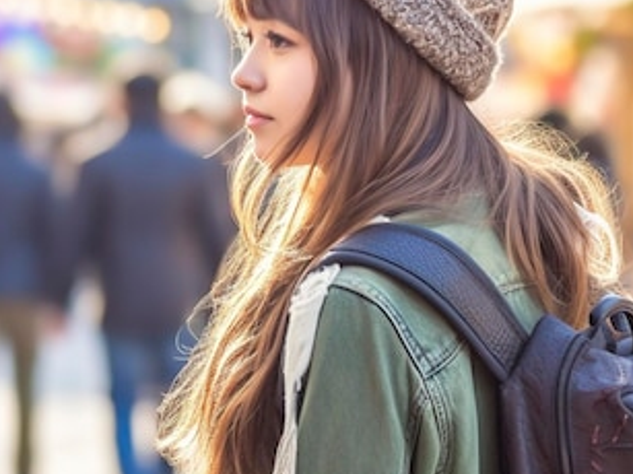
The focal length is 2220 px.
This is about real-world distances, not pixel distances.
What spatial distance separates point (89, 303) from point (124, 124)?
51.3 feet

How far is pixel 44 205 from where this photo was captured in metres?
10.9

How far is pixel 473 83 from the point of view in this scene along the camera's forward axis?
101 inches

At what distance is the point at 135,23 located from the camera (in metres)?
70.5

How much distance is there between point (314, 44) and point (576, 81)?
16.5 meters

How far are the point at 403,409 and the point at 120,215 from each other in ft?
24.3

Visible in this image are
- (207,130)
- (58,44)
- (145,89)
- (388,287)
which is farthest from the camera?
(58,44)

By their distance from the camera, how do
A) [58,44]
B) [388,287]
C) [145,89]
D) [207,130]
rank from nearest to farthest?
[388,287] → [145,89] → [207,130] → [58,44]

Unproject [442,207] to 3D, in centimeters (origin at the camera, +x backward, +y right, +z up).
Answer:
(-249, 14, 3)

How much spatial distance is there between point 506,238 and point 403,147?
156 millimetres

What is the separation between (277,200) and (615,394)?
0.71 m

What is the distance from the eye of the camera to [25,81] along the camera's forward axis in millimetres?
55688

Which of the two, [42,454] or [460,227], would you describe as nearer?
[460,227]

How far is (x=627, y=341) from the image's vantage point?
2.48 meters

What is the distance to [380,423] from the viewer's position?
7.56 ft

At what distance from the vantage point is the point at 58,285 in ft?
33.4

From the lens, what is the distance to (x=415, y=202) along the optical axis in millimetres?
2485

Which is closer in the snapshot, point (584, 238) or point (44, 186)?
point (584, 238)

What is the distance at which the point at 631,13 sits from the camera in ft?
41.9

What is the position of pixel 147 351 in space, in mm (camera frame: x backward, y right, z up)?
(-9615, -731, -495)

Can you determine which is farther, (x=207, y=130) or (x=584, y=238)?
(x=207, y=130)

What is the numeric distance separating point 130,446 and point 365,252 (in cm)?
722

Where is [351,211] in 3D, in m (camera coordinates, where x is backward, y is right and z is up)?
(-2.53, 0.04, 0.03)
